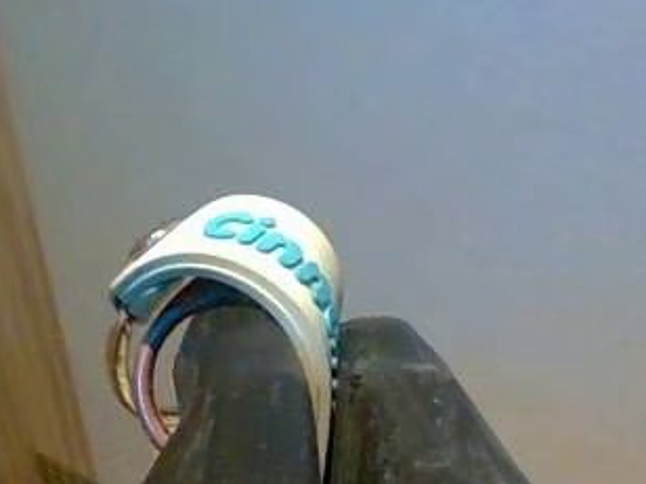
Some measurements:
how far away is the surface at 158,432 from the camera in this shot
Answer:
8.7 cm.
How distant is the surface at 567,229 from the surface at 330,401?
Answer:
30.5 cm.
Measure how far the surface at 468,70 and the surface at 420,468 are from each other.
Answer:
32.7 cm.
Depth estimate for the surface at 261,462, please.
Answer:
6.4 cm.
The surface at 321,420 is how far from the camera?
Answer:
8.1 cm.
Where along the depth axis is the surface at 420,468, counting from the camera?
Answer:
6.6 cm.
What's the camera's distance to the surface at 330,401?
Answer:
8.3 cm.
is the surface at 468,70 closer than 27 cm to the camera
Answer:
No.
